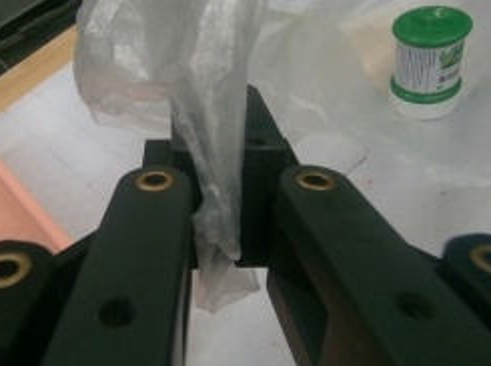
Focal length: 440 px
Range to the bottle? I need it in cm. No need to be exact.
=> 24 centimeters
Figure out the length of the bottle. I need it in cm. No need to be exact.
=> 6 centimeters
